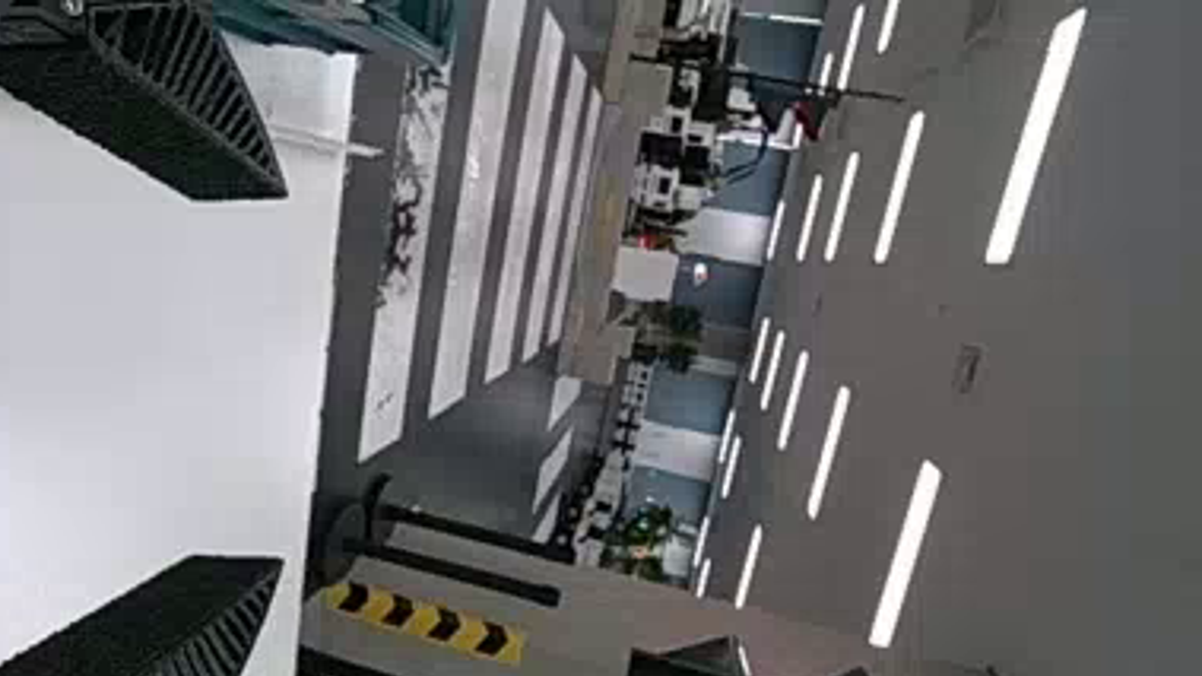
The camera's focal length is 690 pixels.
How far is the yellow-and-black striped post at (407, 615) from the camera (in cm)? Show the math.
Actual span ≈ 78.0 cm
Opposite edges: (329, 591), (520, 650)
Span in the image = √((520 − 329)² + (650 − 591)²) = 200 px
Distance = focal length × actual span ÷ span in the image = 690 × 78.0 ÷ 200 = 269.1 cm
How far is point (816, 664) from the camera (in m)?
2.764
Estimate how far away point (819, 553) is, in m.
5.857
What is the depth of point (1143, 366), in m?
2.399
